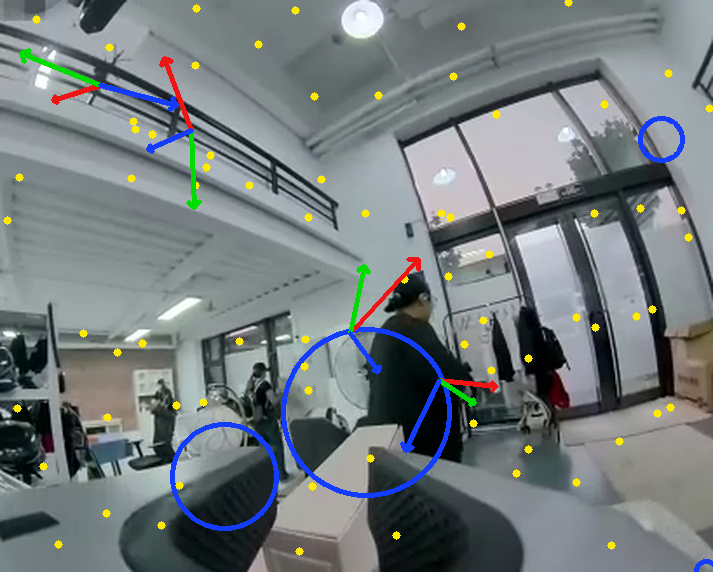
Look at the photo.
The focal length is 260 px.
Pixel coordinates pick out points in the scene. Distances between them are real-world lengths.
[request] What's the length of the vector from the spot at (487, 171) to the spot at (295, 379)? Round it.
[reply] About 4.0m.
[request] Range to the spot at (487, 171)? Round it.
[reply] About 3.5m.
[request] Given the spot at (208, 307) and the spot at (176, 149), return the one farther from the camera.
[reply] The spot at (208, 307).
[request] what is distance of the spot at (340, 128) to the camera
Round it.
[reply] About 4.0m.
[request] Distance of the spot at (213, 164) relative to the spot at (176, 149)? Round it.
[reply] About 0.3m.
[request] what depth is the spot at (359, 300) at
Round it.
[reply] About 3.7m.
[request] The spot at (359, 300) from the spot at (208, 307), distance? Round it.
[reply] About 2.2m.
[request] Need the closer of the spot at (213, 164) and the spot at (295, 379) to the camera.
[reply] The spot at (213, 164).
